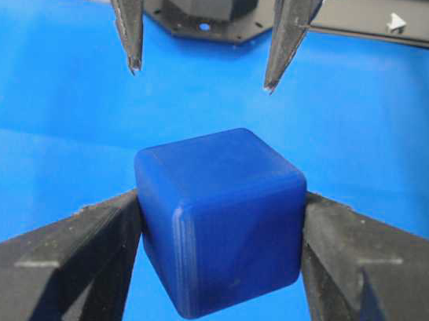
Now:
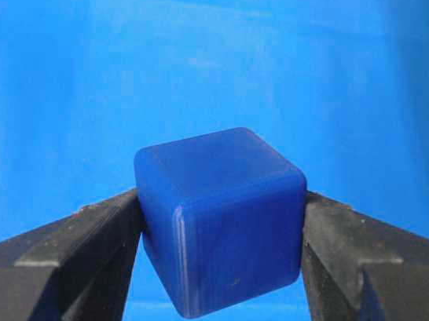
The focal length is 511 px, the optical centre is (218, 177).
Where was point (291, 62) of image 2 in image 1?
hidden
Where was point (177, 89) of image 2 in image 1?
hidden
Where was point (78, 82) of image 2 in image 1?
hidden
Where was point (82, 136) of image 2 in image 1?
hidden
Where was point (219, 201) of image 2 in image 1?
moved
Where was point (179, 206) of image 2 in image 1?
moved
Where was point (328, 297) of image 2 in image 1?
on the gripper
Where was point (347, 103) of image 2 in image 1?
hidden
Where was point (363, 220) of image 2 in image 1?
on the gripper
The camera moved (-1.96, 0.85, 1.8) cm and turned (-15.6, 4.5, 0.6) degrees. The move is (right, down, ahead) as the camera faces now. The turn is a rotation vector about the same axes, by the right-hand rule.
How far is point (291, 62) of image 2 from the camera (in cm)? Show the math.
Same point in image 1: hidden, so can't triangulate
Estimated depth ~ 48.8 cm
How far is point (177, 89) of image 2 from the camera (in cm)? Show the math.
Same point in image 1: hidden, so can't triangulate
Estimated depth ~ 45.4 cm
